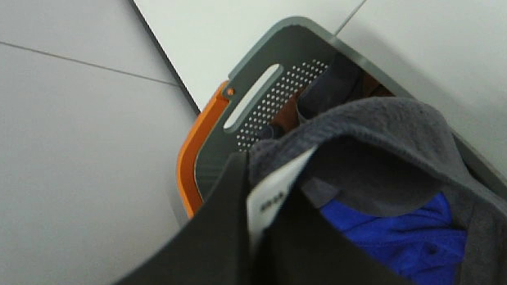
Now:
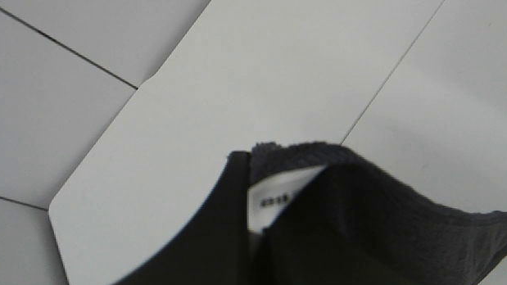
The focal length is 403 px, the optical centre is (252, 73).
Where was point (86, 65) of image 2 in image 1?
out of view
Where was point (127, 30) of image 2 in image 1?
out of view
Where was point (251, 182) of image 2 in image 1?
on the gripper
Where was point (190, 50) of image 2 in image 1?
out of view
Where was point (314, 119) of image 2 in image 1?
out of view
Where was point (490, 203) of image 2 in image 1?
out of view
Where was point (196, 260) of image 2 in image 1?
on the gripper
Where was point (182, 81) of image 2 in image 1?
out of view
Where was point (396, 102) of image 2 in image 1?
out of view
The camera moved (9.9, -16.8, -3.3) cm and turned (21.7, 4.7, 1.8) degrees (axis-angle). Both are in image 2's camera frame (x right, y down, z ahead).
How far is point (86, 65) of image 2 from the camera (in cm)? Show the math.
Same point in image 1: out of view, so can't triangulate
Depth ≈ 97.1 cm
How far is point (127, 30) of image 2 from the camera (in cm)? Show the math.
Same point in image 1: out of view, so can't triangulate
Depth ≈ 100.5 cm
